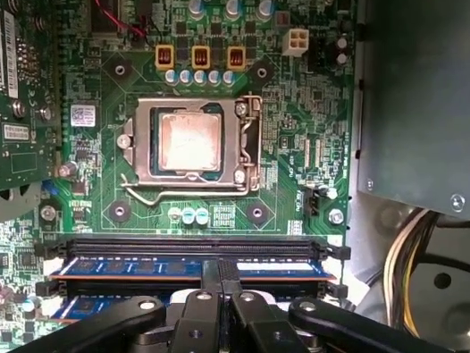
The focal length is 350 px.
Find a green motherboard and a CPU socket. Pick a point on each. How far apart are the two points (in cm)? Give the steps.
Green motherboard: pixel (198, 120), depth ≈ 18.4 cm
CPU socket: pixel (184, 145), depth ≈ 18.5 cm
Gap across the image ≈ 1.5 cm
Depth gap = 18.5 − 18.4 = 0.1 cm
Straight-line distance = √(gap across the image² + depth gap²) = √(1.5² + 0.1²) = 1.5 cm
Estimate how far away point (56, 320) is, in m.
0.166
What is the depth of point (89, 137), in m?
0.189
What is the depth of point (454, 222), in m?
0.204
